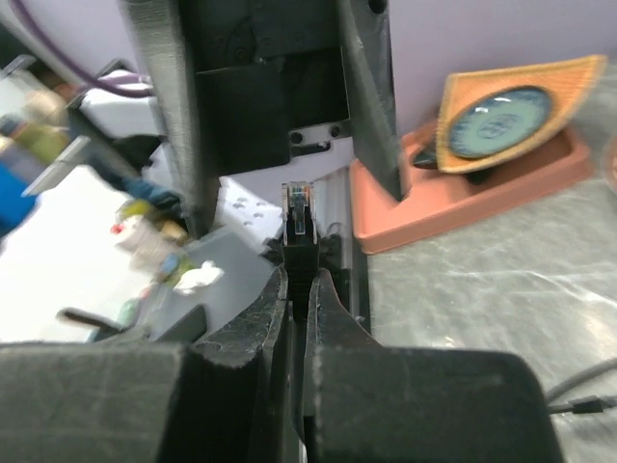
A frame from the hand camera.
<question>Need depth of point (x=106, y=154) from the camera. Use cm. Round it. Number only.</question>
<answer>47</answer>
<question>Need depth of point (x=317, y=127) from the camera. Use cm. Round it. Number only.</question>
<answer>20</answer>
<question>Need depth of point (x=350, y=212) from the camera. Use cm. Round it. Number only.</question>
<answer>72</answer>
